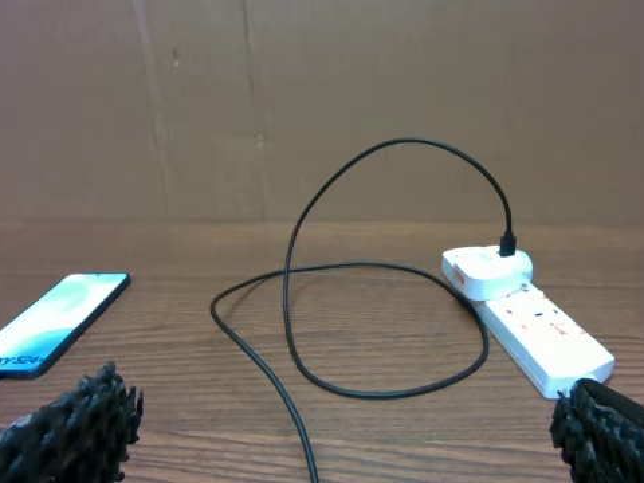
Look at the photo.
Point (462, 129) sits 55.7 cm from the camera.
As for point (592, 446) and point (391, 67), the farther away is point (391, 67).
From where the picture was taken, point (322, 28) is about 53.4 cm away.
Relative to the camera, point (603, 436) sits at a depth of 7.9 cm.
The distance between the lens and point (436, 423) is 30.2 cm.
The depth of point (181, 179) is 64.7 cm.
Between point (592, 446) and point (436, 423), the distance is 23.8 cm.
